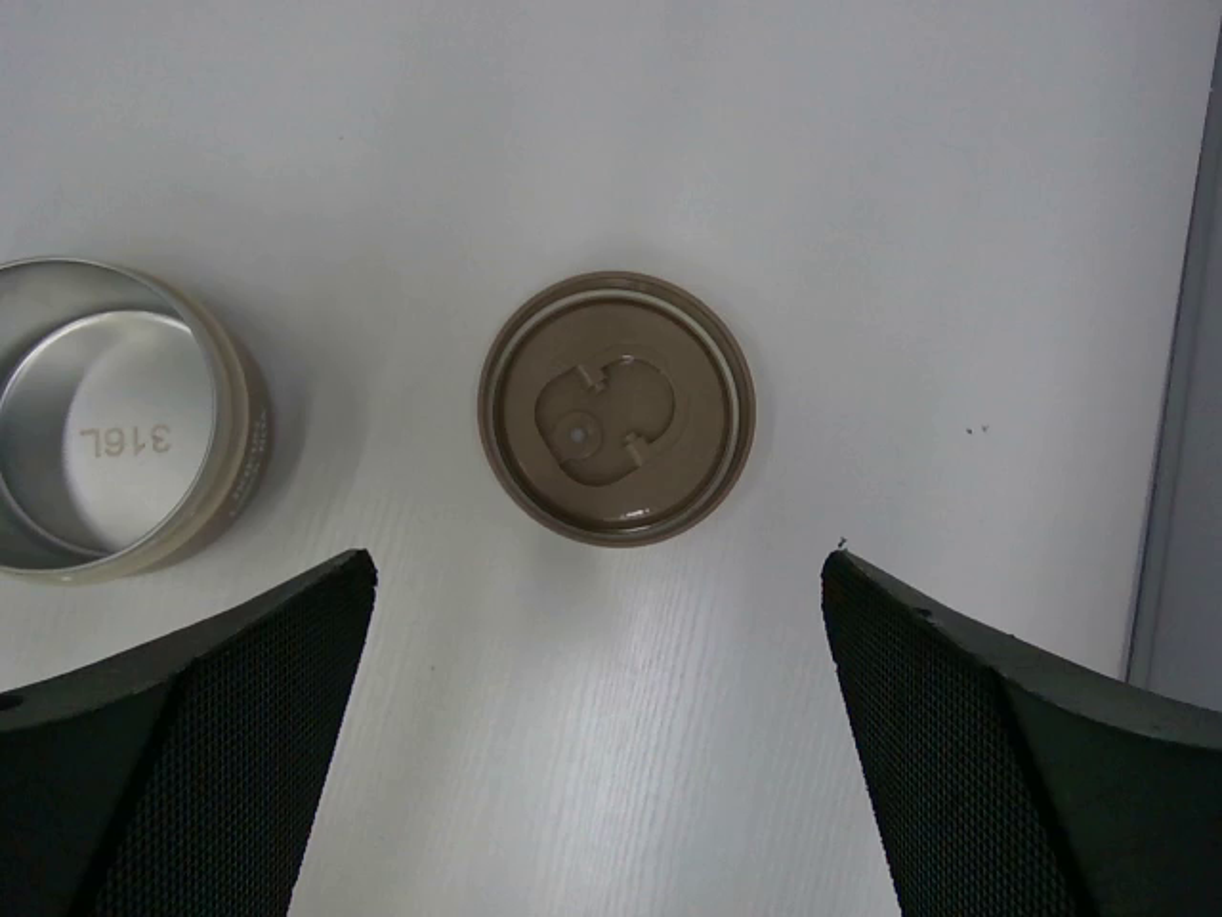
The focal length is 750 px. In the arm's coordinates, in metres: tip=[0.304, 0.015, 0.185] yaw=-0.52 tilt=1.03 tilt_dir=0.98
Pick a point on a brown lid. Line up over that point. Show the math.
Brown lid: pixel (617, 400)
Going straight down, the gripper lands at: (550, 573)
Gap right in the image ≈ 0.027 m
Gap up in the image ≈ 0.073 m
Image right, in the arm's axes = (cos(yaw), sin(yaw)) = (cos(-0.52), sin(-0.52)) = (0.868, -0.497)
Image up, in the arm's axes = (-sin(yaw), cos(yaw)) = (0.497, 0.868)
Move = gap right × image right + gap up × image up = 0.027 × (0.868, -0.497) + 0.073 × (0.497, 0.868) = (0.060, 0.050) m
Goal = tip + move = (0.304, 0.015) + (0.060, 0.050) = (0.364, 0.065) m
Length of the move = √(0.060² + 0.050²) = 0.078 m
Already lined up (within 0.02 m)? 0.078 ≥ 0.02, so no
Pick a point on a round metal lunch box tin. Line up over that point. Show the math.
Round metal lunch box tin: pixel (134, 405)
Going straight down, the gripper lands at: (550, 573)
Gap right in the image ≈ -0.170 m
Gap up in the image ≈ 0.065 m
Image right, in the arm's axes = (cos(yaw), sin(yaw)) = (cos(-0.52), sin(-0.52)) = (0.868, -0.497)
Image up, in the arm's axes = (-sin(yaw), cos(yaw)) = (0.497, 0.868)
Move = gap right × image right + gap up × image up = -0.170 × (0.868, -0.497) + 0.065 × (0.497, 0.868) = (-0.115, 0.141) m
Goal = tip + move = (0.304, 0.015) + (-0.115, 0.141) = (0.189, 0.156) m
Length of the move = √((-0.115)² + 0.141²) = 0.182 m
Already lined up (within 0.02 m)? 0.182 ≥ 0.02, so no
